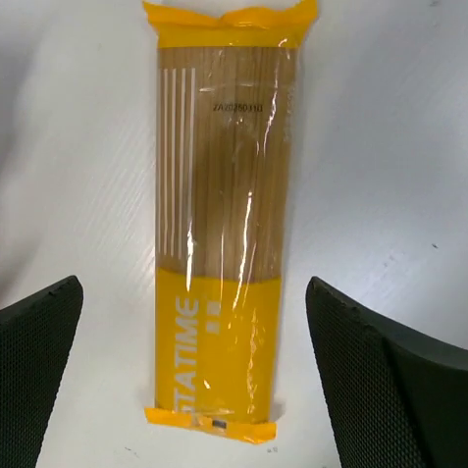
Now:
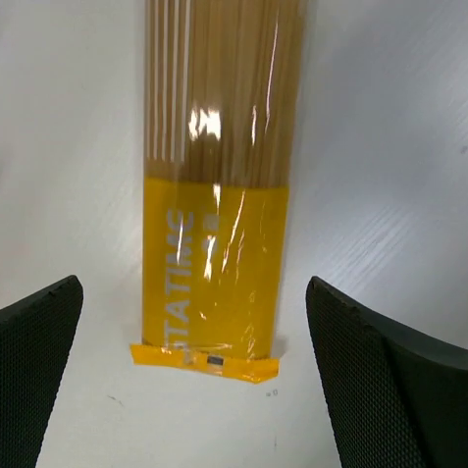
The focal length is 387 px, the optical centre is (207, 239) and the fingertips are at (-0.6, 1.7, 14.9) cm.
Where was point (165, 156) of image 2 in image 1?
[173, 253]
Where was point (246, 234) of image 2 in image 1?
[244, 318]
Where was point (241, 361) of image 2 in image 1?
[243, 425]
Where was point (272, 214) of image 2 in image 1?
[266, 301]
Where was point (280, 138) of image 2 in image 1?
[271, 240]
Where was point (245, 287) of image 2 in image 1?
[244, 363]
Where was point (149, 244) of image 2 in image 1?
[160, 324]
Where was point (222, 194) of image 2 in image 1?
[222, 286]
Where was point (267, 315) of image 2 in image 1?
[264, 386]
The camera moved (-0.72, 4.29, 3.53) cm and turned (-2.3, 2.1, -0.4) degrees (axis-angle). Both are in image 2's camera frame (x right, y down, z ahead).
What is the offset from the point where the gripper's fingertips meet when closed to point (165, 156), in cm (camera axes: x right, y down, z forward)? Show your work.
In image 1: (173, 253)
Lens distortion: small
Without the rotation = (173, 253) rotated by (2.3, -2.1, 0.4) degrees = (159, 237)
Disparity in y = 237 - 156 = 81 px
Pixels from centre = 237 - 239 = -2 px
Depth = (focal length · move down - pixels from centre · move ahead) / disparity = (387 · 4.29 - (-2) · 3.53) / 81 = (1660.23 - (-7.06)) / 81 = 1667.29 / 81 = 20.6 cm
Right of the camera = (x - centre x) · depth / focal length = (165 - 207) · 20.6 / 387 = -2.2 cm
Down from the camera = (y - centre y) · depth / focal length = (156 - 239) · 20.6 / 387 = -4.4 cm
From the fingertips = (right, down, depth) - fingertips = (-2.2, -4.4, 20.6) - (-0.6, 1.7, 14.9) = (-1.6, -6.1, 5.7) cm
Between the fingers? no
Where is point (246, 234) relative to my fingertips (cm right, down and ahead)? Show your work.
In image 1: (244, 318)
Lens distortion: small
Without the rotation = (244, 318) rotated by (2.3, -2.1, 0.4) degrees = (229, 302)
Disparity in y = 302 - 234 = 68 px
Pixels from centre = 302 - 239 = 63 px
Depth = (focal length · move down - pixels from centre · move ahead) / disparity = (387 · 4.29 - 63 · 3.53) / 68 = (1660.23 - 222.39) / 68 = 1437.84 / 68 = 21.1 cm
Right of the camera = (x - centre x) · depth / focal length = (246 - 207) · 21.1 / 387 = 2.1 cm
Down from the camera = (y - centre y) · depth / focal length = (234 - 239) · 21.1 / 387 = -0.3 cm
From the fingertips = (right, down, depth) - fingertips = (2.1, -0.3, 21.1) - (-0.6, 1.7, 14.9) = (2.7, -2.0, 6.2) cm
Between the fingers? no
